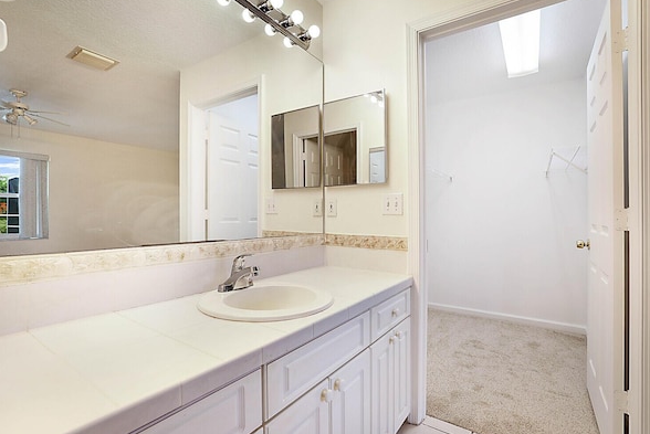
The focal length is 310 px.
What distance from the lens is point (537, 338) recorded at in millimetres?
2608

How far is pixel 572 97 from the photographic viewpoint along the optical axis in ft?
8.98

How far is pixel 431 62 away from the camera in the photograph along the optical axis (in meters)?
2.55

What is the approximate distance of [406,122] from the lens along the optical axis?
159 centimetres

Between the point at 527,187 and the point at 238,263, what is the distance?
2854mm

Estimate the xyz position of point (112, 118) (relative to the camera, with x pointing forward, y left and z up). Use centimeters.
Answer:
(106, 70, 33)

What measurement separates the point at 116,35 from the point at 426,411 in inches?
84.5

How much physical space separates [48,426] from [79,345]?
346mm

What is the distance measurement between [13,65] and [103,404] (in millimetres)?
931

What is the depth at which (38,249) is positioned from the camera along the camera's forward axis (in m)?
0.90

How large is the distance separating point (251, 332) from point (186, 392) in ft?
0.78

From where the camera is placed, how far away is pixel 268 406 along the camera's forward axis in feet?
2.49

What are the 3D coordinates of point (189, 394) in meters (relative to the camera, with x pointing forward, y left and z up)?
(0.60, 0.25, -0.33)

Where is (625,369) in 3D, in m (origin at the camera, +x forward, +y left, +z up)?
(1.19, -1.17, -0.59)

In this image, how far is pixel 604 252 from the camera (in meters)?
1.36

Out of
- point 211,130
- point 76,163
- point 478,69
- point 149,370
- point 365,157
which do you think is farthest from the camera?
point 478,69

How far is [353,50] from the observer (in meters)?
1.79

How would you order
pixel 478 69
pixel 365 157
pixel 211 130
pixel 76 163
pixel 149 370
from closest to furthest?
pixel 149 370 → pixel 76 163 → pixel 211 130 → pixel 365 157 → pixel 478 69

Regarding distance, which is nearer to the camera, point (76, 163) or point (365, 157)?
point (76, 163)

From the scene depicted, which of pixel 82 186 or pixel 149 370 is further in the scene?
pixel 82 186

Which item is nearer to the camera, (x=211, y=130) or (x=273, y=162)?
(x=211, y=130)

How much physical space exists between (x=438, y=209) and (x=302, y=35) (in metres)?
2.38

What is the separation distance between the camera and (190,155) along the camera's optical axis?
1277mm
